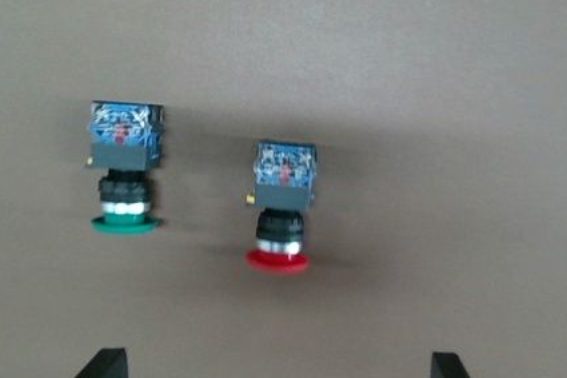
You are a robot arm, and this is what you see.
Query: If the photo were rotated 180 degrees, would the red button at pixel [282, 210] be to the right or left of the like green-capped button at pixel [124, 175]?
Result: left
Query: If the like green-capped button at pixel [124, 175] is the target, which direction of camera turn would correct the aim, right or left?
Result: left
